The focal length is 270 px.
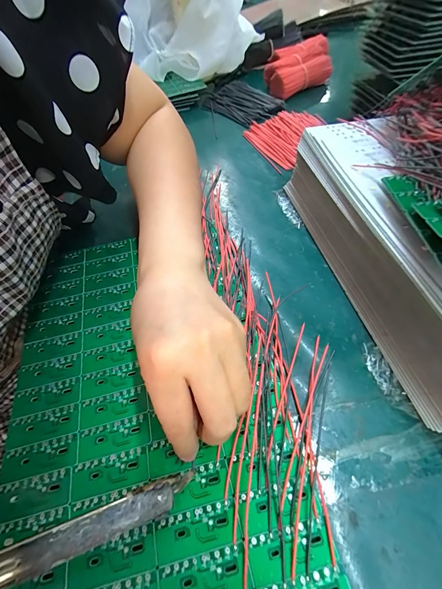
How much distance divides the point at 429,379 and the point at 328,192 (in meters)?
0.170

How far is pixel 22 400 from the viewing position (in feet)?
0.651

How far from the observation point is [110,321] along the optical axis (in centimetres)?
23.3

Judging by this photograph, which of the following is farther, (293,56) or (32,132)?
(293,56)

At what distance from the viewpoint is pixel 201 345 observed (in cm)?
13.2

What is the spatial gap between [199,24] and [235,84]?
9.4 cm

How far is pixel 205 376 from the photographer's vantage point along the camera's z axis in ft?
0.435

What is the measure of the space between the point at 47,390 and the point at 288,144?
1.299 feet

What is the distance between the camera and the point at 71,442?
0.593 ft

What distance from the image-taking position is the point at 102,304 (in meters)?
0.244

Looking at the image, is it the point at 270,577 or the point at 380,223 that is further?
the point at 380,223

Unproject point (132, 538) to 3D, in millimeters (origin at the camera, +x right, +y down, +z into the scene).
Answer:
(-50, 137, 151)

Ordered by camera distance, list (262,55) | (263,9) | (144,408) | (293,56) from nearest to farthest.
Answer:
1. (144,408)
2. (293,56)
3. (262,55)
4. (263,9)

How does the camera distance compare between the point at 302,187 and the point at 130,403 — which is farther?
the point at 302,187

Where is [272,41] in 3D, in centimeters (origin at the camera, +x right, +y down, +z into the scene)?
(9.7, -47.3, 50.2)

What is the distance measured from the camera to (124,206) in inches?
12.86

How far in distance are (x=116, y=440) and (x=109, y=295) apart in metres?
0.125

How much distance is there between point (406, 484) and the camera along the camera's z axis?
163 millimetres

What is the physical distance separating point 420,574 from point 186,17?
0.668 m

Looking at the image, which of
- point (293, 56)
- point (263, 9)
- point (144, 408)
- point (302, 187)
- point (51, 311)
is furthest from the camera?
point (263, 9)

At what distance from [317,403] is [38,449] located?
0.192 meters

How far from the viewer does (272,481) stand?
16.3cm

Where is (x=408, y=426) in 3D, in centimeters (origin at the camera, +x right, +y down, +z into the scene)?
(12.4, 8.8, 17.8)
